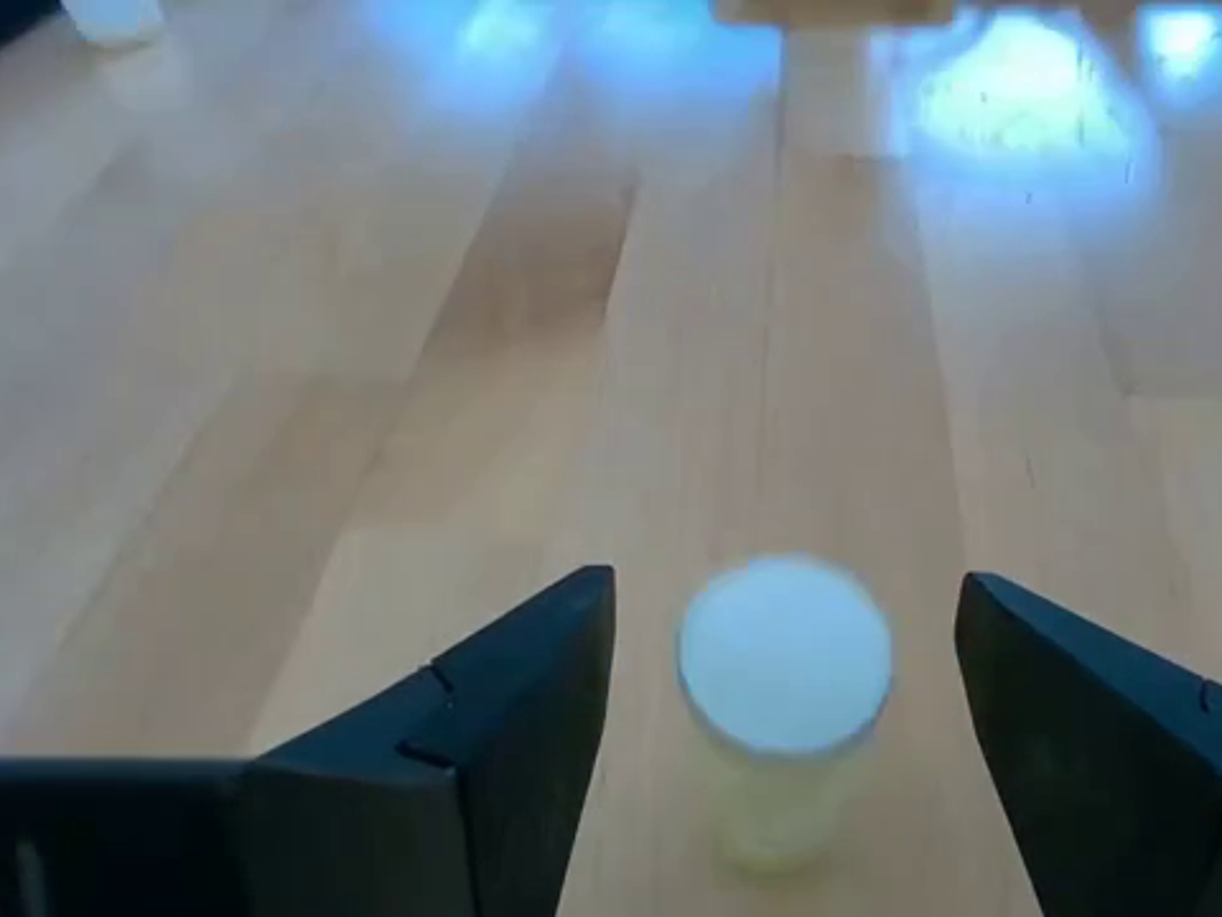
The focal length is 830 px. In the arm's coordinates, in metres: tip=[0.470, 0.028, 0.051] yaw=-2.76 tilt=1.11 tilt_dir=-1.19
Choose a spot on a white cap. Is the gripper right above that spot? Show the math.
White cap: pixel (785, 632)
Going straight down, the gripper lands at: (791, 609)
Offset right in the image ≈ -0.002 m
Offset up in the image ≈ -0.007 m
Image right, in the arm's axes = (cos(yaw), sin(yaw)) = (cos(-2.76), sin(-2.76)) = (-0.928, -0.372)
Image up, in the arm's axes = (-sin(yaw), cos(yaw)) = (0.372, -0.928)
Move = offset right × image right + offset up × image up = -0.002 × (-0.928, -0.372) + (-0.007) × (0.372, -0.928) = (-0.001, 0.007) m
Target = tip + move = (0.470, 0.028) + (-0.001, 0.007) = (0.469, 0.035) m
Distance to move = √((-0.001)² + 0.007²) = 0.007 m
Lined up (within 0.02 m)? 0.007 < 0.02, so yes
